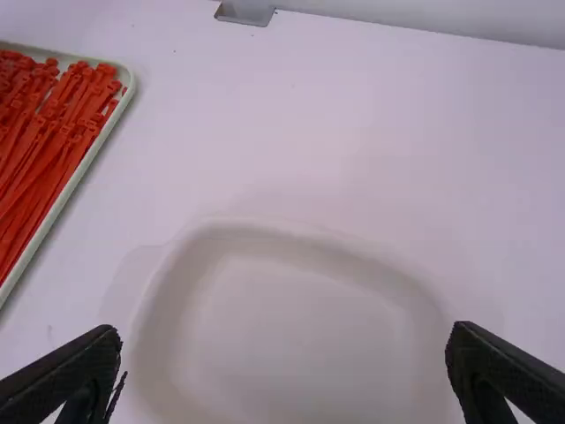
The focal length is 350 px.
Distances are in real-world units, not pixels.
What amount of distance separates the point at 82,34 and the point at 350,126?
1.063 feet

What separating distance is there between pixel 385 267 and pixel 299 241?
58 millimetres

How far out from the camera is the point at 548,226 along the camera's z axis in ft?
0.841

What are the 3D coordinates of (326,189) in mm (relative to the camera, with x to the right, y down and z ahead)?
(35, -22, 283)

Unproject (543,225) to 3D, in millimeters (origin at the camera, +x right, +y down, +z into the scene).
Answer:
(195, 7, 257)

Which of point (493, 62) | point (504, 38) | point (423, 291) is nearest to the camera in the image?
point (423, 291)

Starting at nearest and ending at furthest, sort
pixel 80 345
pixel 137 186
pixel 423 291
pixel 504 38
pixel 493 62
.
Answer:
pixel 80 345, pixel 423 291, pixel 137 186, pixel 493 62, pixel 504 38

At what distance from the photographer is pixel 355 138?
0.994ft

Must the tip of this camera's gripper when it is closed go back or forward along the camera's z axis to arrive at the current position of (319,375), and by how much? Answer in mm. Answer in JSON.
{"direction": "forward", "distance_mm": 128}

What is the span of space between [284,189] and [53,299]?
0.648ft

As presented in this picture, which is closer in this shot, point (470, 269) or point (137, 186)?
point (470, 269)

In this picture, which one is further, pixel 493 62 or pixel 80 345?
pixel 493 62

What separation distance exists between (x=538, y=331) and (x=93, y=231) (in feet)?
1.103

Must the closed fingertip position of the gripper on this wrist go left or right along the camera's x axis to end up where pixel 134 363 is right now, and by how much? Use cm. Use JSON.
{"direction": "left", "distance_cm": 8.9}

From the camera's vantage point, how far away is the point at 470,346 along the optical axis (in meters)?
0.084

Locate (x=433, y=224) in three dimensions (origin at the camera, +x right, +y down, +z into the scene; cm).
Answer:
(11.4, 0.7, 26.4)

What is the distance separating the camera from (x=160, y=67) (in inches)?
14.10

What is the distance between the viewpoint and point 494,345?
0.075 metres

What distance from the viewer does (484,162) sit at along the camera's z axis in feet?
0.929

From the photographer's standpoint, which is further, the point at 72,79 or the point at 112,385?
the point at 72,79

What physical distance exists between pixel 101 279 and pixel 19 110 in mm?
197

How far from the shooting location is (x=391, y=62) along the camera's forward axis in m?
0.338

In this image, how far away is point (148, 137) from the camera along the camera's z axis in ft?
1.050

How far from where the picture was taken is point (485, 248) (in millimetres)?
253

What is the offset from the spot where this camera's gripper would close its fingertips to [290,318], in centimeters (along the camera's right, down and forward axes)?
(0.4, 3.6, 14.5)

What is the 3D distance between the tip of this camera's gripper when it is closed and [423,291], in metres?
0.145

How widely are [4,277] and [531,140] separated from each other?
0.438 m
